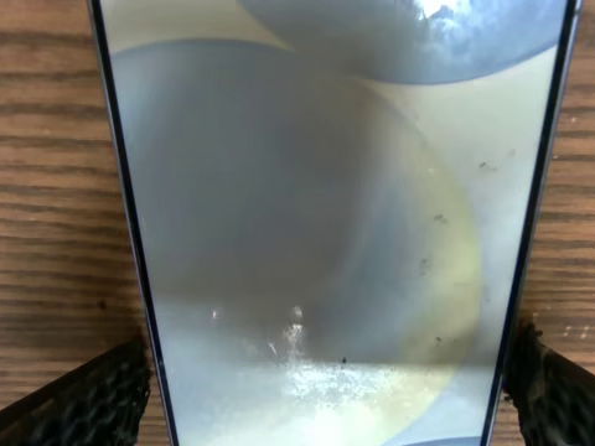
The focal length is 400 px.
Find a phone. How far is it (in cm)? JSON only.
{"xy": [332, 124], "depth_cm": 7.3}
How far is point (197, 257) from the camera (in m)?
0.08
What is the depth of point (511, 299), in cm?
8.8
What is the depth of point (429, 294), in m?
0.09
